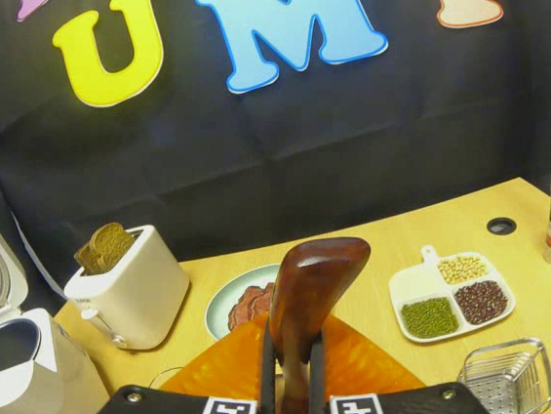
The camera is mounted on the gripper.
camera range to the spot at pixel (53, 154):
670 mm.
d(the spot at pixel (491, 316), the spot at pixel (124, 82)):
828 mm.
the spot at pixel (239, 231) z-depth:
736 mm.
